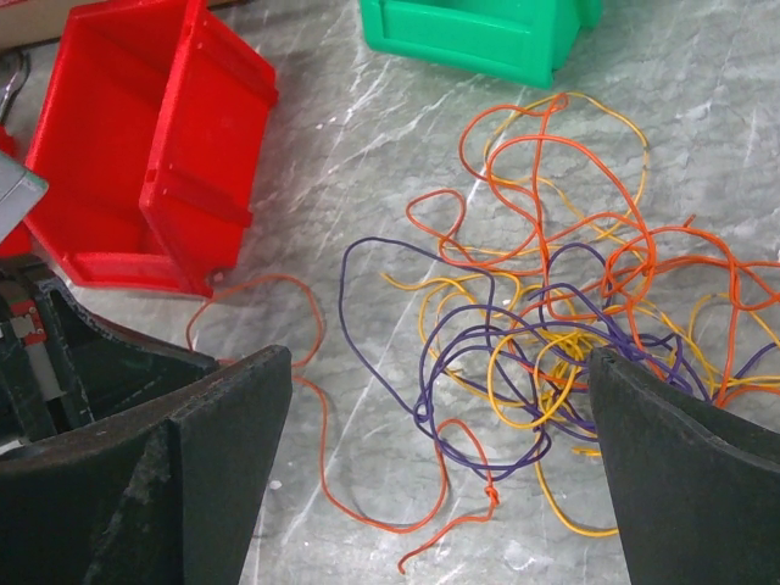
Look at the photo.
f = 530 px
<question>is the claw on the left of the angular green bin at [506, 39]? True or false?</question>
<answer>true</answer>
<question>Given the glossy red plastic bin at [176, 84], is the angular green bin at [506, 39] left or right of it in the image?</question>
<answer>right</answer>
